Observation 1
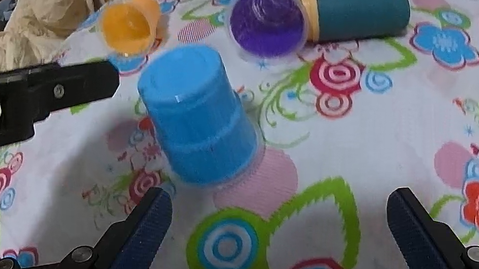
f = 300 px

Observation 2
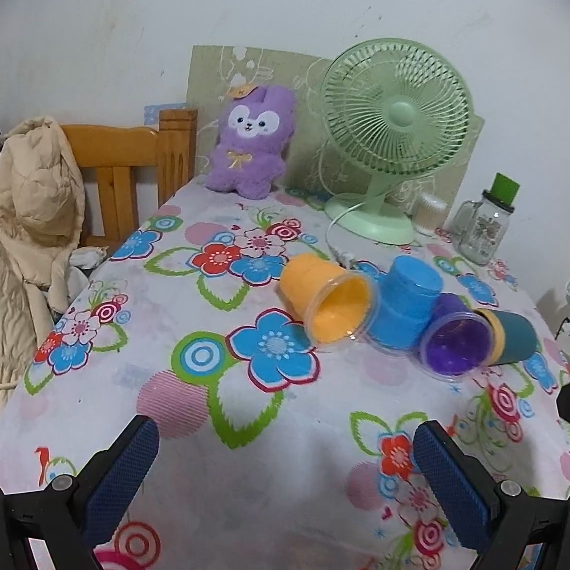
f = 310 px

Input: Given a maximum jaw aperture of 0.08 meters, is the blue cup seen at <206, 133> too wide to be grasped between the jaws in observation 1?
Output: Nope.
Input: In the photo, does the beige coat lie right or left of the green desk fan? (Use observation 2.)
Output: Left.
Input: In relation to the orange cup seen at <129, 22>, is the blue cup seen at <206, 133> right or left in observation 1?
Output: Right.
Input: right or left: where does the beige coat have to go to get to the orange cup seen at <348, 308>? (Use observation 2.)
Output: Right.
